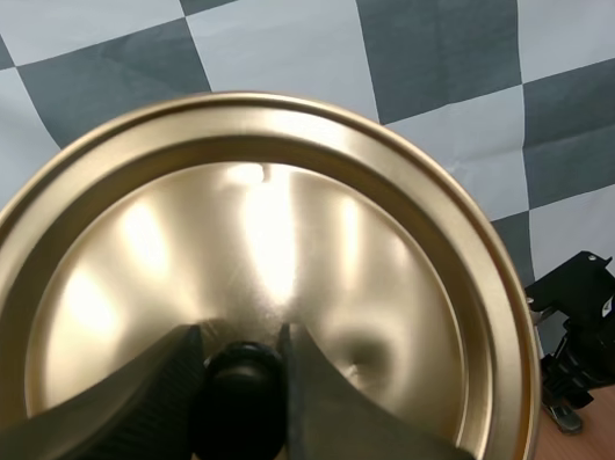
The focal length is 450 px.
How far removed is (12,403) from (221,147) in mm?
104

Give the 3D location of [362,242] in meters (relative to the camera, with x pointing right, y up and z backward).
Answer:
(0.018, -0.004, -0.147)

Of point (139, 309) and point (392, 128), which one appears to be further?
point (392, 128)

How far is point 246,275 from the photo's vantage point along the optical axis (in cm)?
14.4

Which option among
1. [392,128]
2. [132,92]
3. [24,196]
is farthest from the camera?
[392,128]

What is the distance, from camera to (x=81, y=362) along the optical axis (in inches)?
5.64

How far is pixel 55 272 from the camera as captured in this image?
0.14 metres

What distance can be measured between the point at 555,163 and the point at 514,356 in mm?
468

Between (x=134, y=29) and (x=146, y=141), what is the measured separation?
33.3 cm

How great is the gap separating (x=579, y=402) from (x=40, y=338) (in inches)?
21.41

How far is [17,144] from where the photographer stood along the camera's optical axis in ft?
1.40

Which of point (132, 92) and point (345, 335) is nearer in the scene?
point (345, 335)

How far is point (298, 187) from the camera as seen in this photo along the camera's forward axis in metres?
0.15

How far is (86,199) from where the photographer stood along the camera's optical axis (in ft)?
0.46

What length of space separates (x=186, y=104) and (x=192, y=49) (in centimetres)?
32.4

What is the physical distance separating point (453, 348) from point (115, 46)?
40.9cm

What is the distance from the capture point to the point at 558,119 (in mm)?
505

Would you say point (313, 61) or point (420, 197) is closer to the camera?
point (420, 197)

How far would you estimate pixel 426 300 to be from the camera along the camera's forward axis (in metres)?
0.15

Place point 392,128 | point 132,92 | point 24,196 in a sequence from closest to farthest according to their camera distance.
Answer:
point 24,196 < point 132,92 < point 392,128

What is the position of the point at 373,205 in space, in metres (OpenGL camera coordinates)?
(0.021, 0.008, -0.149)

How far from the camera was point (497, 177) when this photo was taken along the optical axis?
0.53 metres

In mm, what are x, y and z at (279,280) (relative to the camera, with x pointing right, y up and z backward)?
(-9, -16, -145)
